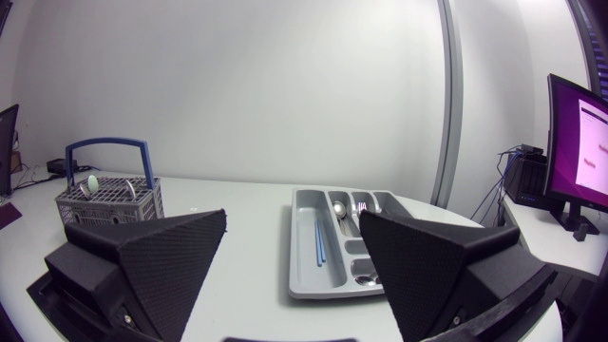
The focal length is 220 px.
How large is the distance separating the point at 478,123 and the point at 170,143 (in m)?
1.444

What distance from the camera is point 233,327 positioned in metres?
0.205

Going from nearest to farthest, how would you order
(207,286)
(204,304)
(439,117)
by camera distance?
(204,304) → (207,286) → (439,117)

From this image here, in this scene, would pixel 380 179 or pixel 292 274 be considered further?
pixel 380 179

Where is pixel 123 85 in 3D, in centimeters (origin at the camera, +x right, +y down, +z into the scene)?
(-75.8, -33.2, 68.9)

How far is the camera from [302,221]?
520 millimetres

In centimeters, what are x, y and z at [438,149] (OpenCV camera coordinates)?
(65.4, -4.8, 83.4)

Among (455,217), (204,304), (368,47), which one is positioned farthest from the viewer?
(368,47)

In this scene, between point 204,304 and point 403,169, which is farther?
point 403,169

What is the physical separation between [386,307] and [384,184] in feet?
2.201

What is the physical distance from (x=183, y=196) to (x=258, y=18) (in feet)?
2.253

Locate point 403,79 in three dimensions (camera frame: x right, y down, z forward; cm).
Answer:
(44.2, -33.2, 76.5)

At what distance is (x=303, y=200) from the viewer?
1.923 feet

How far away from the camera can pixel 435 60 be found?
750 mm

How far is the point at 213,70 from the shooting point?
717mm

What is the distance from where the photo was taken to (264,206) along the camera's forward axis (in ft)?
1.959

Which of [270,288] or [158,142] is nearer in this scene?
[270,288]

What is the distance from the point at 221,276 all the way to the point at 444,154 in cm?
72.6

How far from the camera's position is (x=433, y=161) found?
0.845 metres

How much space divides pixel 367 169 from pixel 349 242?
528mm

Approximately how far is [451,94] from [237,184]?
81.8 centimetres

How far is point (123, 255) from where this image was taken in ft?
0.119

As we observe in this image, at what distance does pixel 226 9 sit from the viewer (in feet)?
2.168
